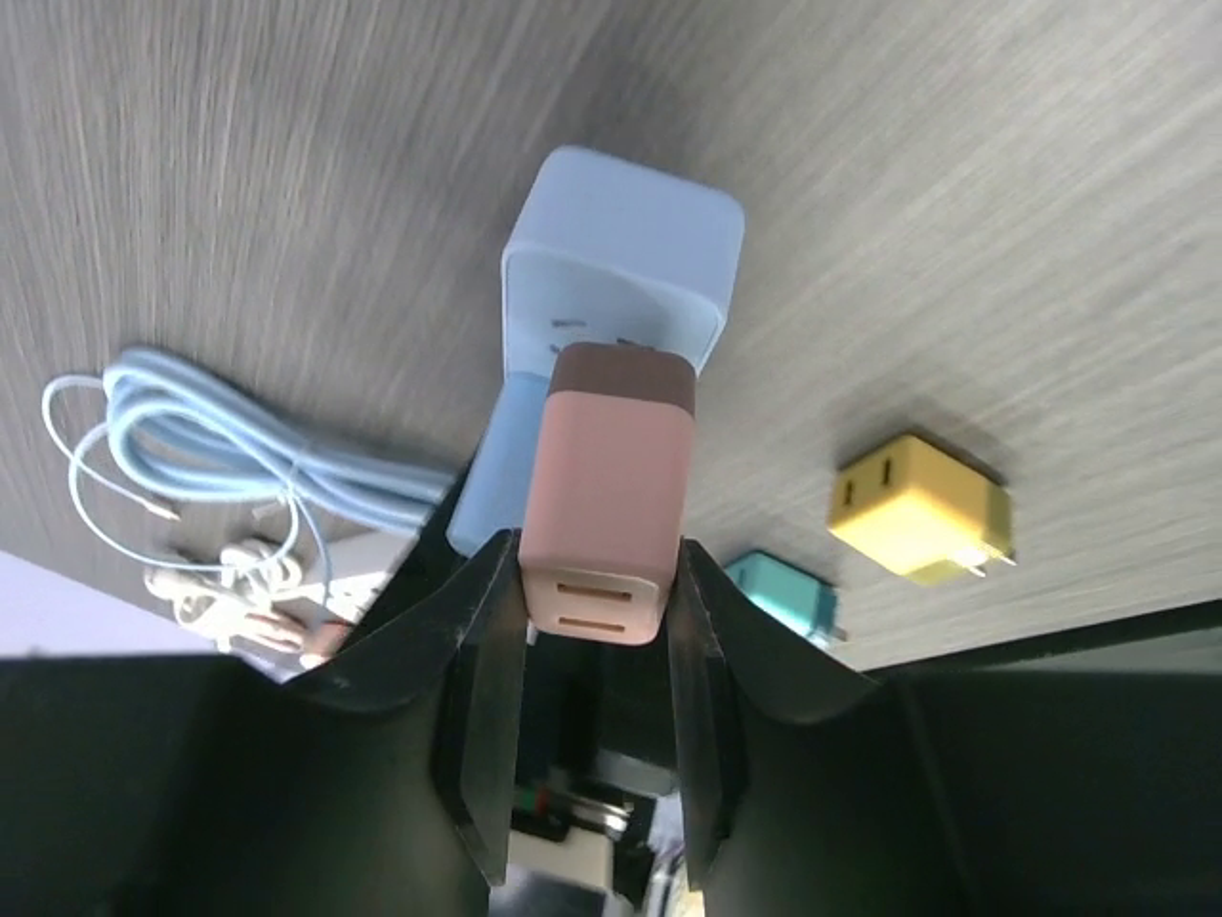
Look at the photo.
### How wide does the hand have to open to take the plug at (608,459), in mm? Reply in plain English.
The estimated width of the plug at (608,459) is 25mm.

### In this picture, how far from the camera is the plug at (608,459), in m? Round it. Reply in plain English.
The distance between the lens and the plug at (608,459) is 0.12m.

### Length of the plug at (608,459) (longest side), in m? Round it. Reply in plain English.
Judging from the image, the plug at (608,459) is about 0.05m long.

